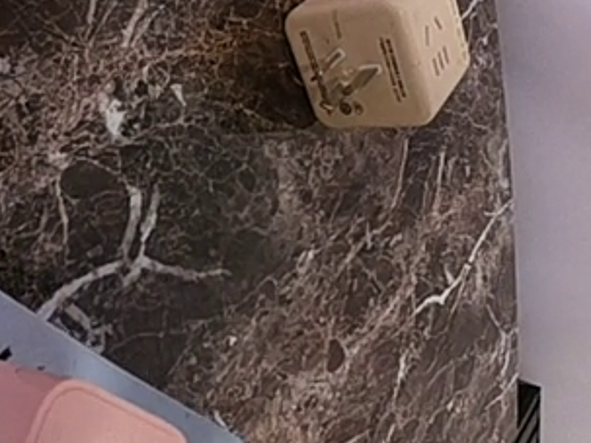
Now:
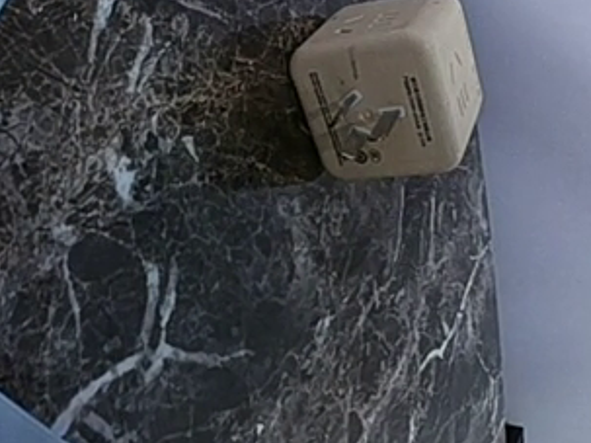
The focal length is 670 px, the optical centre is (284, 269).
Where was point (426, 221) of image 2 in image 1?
[432, 174]
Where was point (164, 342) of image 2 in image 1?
[143, 254]
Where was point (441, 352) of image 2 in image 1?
[442, 299]
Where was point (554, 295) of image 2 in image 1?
[577, 259]
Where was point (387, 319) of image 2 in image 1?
[379, 260]
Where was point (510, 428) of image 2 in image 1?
[524, 385]
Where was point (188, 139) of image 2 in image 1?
[176, 87]
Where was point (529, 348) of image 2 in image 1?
[550, 309]
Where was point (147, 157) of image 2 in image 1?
[136, 100]
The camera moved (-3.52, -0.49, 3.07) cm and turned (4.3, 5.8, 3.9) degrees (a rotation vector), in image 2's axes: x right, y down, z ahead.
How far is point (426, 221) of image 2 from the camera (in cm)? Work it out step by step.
In image 1: (432, 174)
Lens distortion: small
Without the rotation = (432, 174) rotated by (-4.3, -5.8, -3.9) degrees = (356, 219)
Parallax in x = 356 − 426 = -70 px
Pixels from centre = 356 − 284 = 72 px
Depth = (focal length × move right − pixels from centre × move ahead) / parallax = (670 × (-3.52) − 72 × 3.07) / (-70) = (-2358.4 − 221.04) / (-70) = -2579.44 / (-70) = 36.8 cm
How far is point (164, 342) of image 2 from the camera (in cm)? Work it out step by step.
In image 1: (143, 254)
Lens distortion: small
Without the rotation = (143, 254) rotated by (-4.3, -5.8, -3.9) degrees = (71, 317)
Parallax in x = 71 − 164 = -93 px
Pixels from centre = 71 − 284 = -213 px
Depth = (focal length × move right − pixels from centre × move ahead) / parallax = (670 × (-3.52) − (-213) × 3.07) / (-93) = (-2358.4 − (-653.91)) / (-93) = -1704.49 / (-93) = 18.3 cm
